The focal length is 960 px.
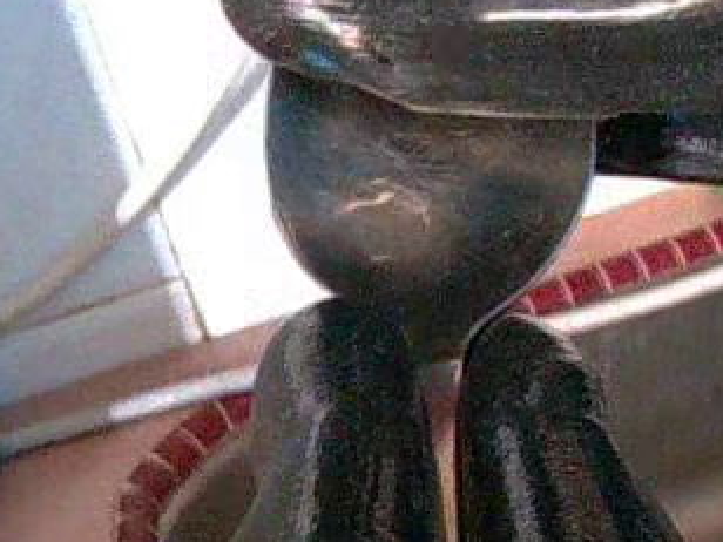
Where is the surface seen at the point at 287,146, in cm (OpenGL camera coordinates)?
(-0.9, 1.5, -11.5)

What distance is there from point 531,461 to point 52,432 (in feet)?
1.256

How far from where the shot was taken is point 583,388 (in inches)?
3.42

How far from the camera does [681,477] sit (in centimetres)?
46.4

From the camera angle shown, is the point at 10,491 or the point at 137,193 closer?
the point at 10,491

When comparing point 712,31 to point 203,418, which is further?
point 203,418

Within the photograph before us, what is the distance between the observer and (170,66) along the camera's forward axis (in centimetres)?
45.1

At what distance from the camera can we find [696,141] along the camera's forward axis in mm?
115

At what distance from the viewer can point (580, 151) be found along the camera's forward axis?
0.105 m

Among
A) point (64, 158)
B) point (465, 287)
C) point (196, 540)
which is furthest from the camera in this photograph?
point (64, 158)

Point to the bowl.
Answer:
(414, 209)

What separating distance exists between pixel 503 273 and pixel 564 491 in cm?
4.4

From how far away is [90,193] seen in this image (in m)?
0.458

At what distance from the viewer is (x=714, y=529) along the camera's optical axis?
45.9 cm

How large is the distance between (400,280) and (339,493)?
0.151ft

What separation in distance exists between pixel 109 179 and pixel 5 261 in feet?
0.207

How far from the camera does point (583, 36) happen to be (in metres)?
0.090

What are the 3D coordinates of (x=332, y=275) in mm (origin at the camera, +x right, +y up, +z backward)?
(-3, -1, -115)
